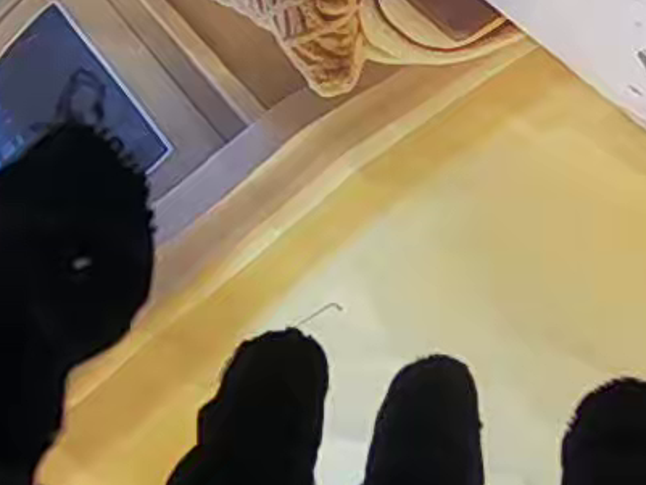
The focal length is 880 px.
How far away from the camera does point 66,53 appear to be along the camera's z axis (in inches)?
30.08

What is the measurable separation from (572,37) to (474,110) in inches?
3.72

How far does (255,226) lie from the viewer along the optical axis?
0.64 metres

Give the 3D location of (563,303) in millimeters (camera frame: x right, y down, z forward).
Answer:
(153, 38, 558)

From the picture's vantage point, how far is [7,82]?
0.78 metres

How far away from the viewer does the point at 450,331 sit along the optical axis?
56.7 centimetres

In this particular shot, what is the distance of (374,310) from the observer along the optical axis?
0.59 metres

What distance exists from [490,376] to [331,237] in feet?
0.48

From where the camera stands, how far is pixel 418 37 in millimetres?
676

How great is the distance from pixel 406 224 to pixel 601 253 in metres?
0.13

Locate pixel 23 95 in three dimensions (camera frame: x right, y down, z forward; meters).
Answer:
(-0.260, -0.128, 0.765)

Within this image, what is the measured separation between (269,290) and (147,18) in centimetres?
28.6

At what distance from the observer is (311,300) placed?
23.78 inches

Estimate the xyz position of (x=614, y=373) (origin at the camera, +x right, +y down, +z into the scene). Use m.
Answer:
(0.177, 0.078, 0.532)

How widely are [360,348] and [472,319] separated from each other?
7.6 centimetres

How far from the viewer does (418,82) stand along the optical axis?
2.147 ft

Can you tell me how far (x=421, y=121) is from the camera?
638 mm
